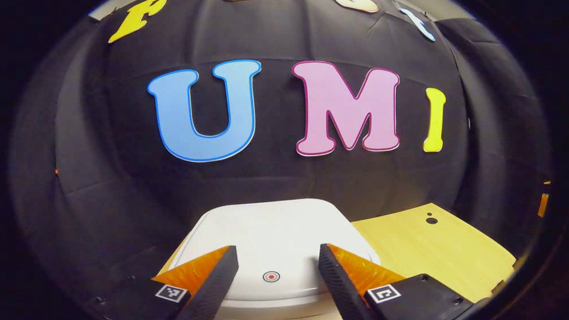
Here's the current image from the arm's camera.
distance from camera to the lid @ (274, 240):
19.1 centimetres.
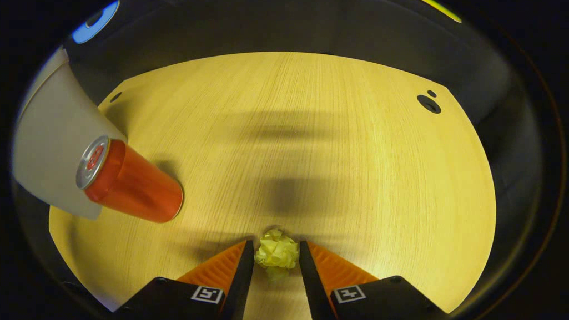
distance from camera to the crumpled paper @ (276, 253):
12.7 centimetres.
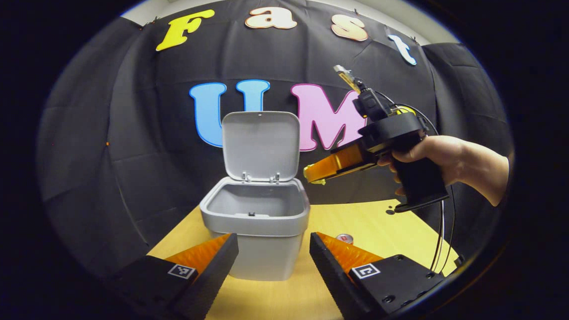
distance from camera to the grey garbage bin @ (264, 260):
28.2 centimetres.
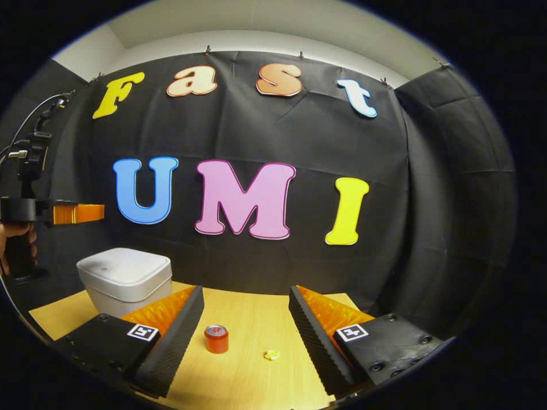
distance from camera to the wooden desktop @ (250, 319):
51.0 centimetres.
